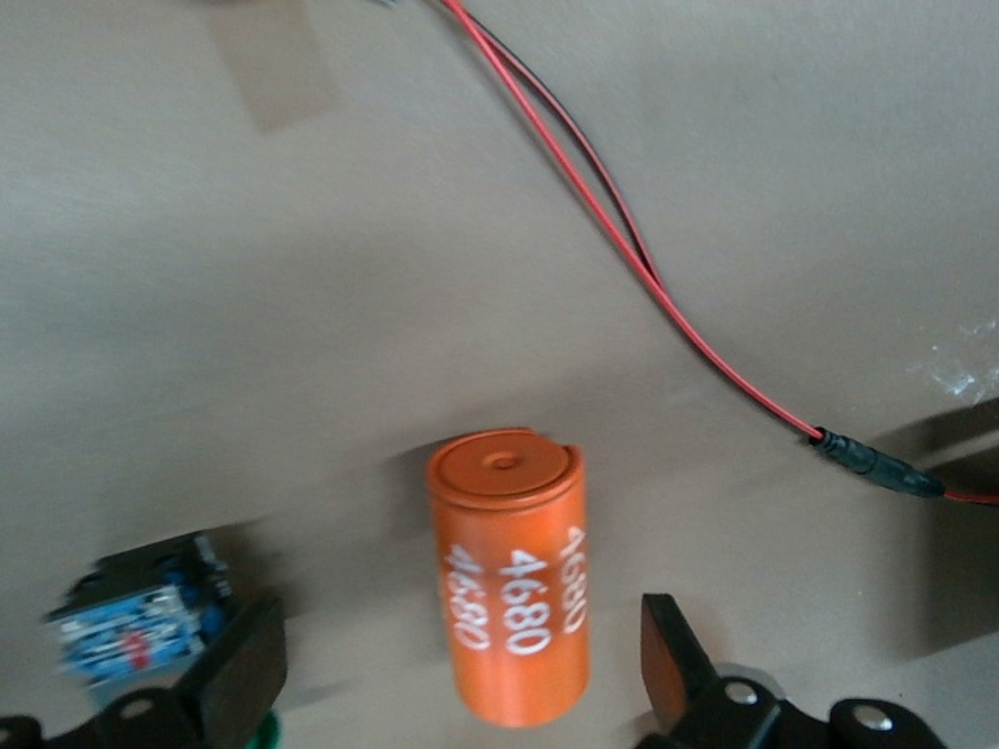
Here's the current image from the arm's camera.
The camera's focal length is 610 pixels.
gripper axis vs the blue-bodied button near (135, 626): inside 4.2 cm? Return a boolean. False
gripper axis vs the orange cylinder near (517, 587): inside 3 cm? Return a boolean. True
